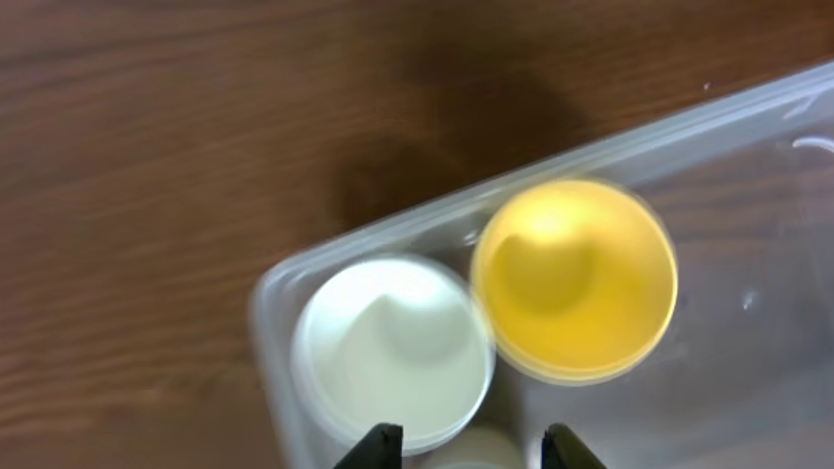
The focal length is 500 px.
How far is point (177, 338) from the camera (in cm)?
29.3
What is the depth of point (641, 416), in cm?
27.7
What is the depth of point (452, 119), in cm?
27.5
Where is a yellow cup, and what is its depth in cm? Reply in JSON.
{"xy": [572, 271], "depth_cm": 20.9}
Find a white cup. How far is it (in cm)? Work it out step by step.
Location: (393, 340)
Edge pixels: (292, 355), (493, 355)
Apparent size = 493 - 292 = 201 px
Actual size ≈ 7.8 cm
Depth = focal length · actual size / apparent size = 500 · 7.8 / 201 = 19.4 cm
